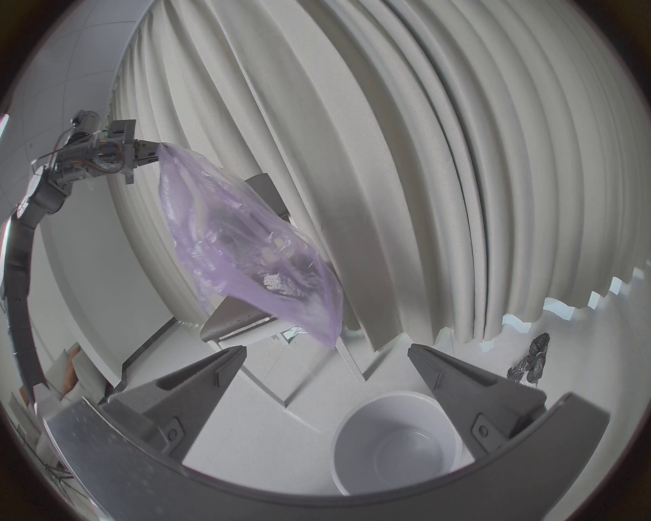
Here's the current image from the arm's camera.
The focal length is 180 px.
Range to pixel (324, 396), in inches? ~21.9 inches.
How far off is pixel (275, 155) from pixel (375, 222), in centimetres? ~38.5 centimetres.
